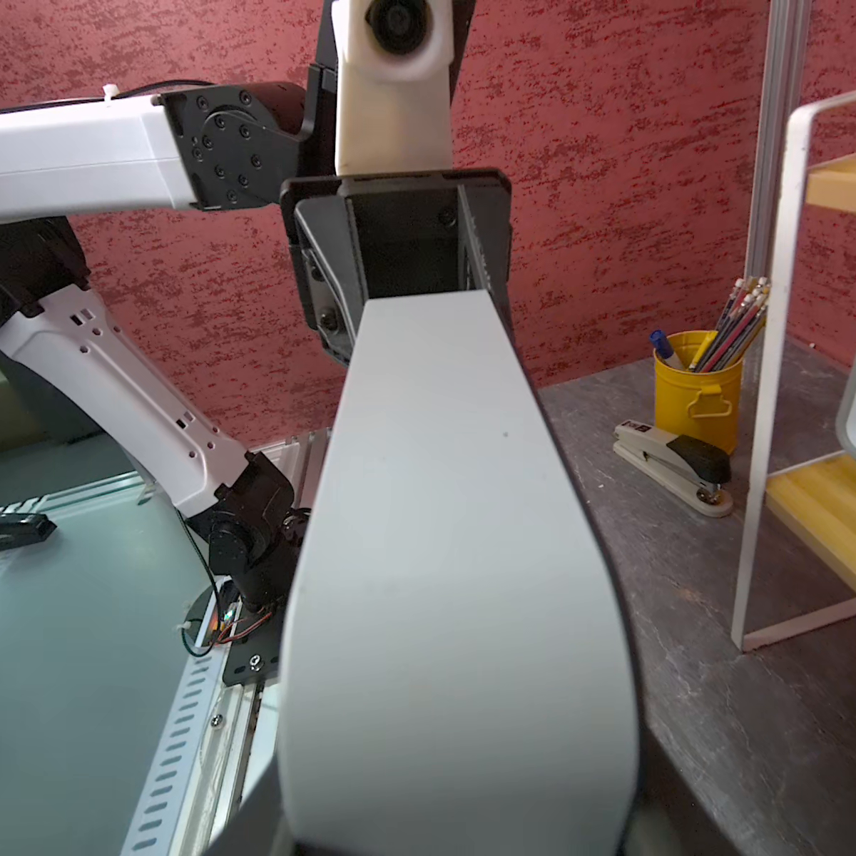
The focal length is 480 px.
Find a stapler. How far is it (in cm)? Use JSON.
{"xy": [688, 465], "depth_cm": 50.0}
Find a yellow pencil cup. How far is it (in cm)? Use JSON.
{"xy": [693, 399], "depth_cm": 51.5}
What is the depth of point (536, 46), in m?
0.597
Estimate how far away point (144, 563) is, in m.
0.623
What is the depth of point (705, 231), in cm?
74.6
